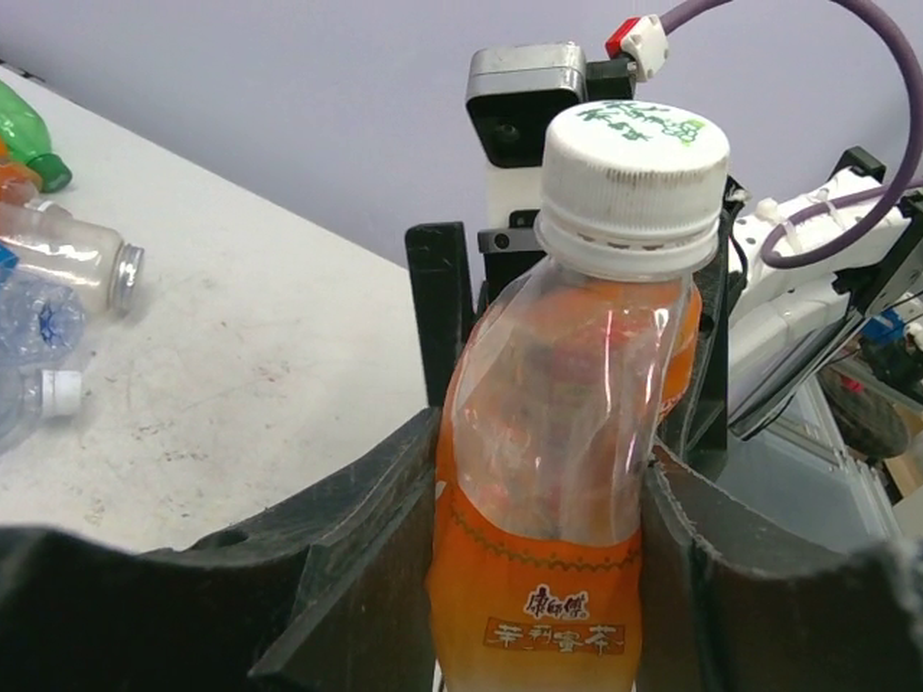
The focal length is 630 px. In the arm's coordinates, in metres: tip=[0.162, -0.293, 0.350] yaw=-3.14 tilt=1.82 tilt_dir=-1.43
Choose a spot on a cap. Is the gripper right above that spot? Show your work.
Cap: pixel (636, 154)
Where the gripper would land: below the image
Error right in the image ≈ -0.017 m
Error up in the image ≈ -0.017 m, after correcting for the viewing angle (in raw pixels, the point is above the landing spot)
Image right, in the arm's axes = (cos(yaw), sin(yaw)) = (cos(-3.14), sin(-3.14)) = (-1.000, -0.002)
Image up, in the arm's axes = (-sin(yaw), cos(yaw)) = (0.002, -1.000)
Move = error right × image right + error up × image up = -0.017 × (-1.000, -0.002) + (-0.017) × (0.002, -1.000) = (0.017, 0.017) m
Target = tip + move = (0.162, -0.293) + (0.017, 0.017) = (0.179, -0.276) m
Distance to move = √(0.017² + 0.017²) = 0.024 m
Lined up (within 0.02 m)? 0.024 ≥ 0.02, so no
